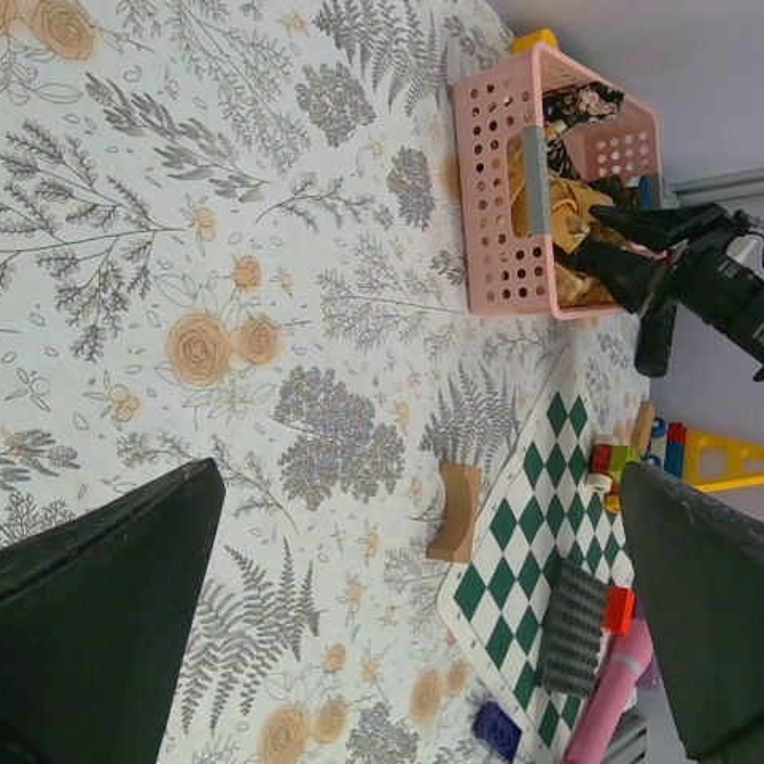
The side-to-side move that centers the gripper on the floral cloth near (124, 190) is 14cm left.
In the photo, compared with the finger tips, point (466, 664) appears lower.
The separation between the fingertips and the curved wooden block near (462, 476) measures 39cm.
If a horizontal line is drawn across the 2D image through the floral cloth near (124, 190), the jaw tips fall below it.
